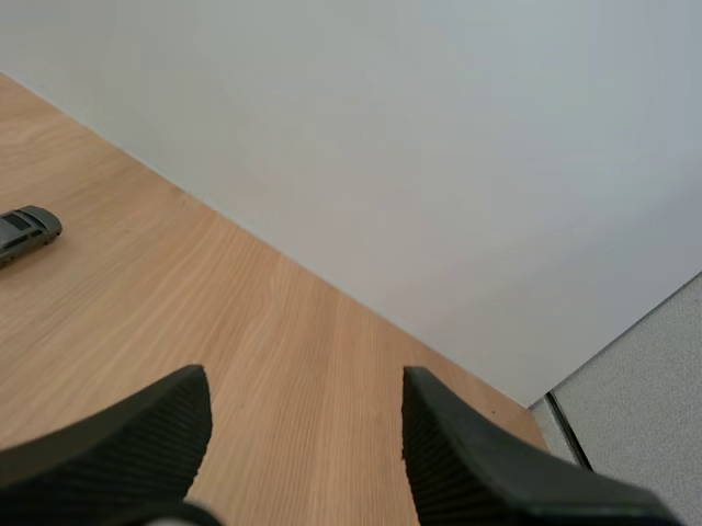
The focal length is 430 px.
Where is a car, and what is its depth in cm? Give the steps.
Pixel: (27, 231)
Endpoints: (14, 209), (32, 248)
Span in pixels = √((32 − 14)² + (248 − 209)²) = 43 px
True span ≈ 2.7 cm
Depth = focal length × true span / span in pixels = 430 × 2.7 / 43 = 27.0 cm
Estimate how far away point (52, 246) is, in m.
0.300
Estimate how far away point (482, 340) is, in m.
0.550
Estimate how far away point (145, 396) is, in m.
0.096
